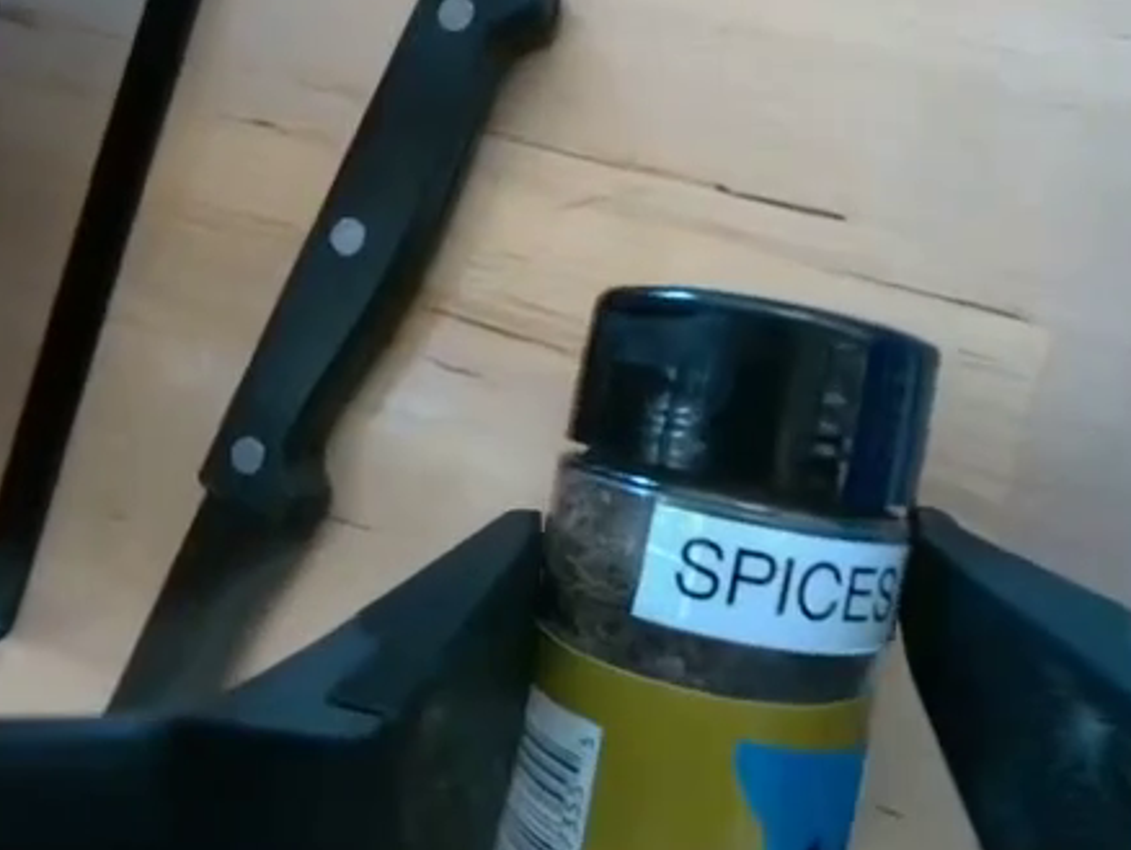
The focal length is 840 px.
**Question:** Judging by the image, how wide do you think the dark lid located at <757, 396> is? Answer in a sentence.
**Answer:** Edge to edge, the dark lid located at <757, 396> spans 1.9 cm.

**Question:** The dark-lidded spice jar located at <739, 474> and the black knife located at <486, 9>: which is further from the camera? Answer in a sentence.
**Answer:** Comparing how far the dark-lidded spice jar located at <739, 474> and the black knife located at <486, 9> are from the camera, the farther is the black knife.

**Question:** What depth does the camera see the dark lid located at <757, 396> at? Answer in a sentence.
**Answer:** The estimated depth of the dark lid located at <757, 396> from the camera is 8.3 cm.

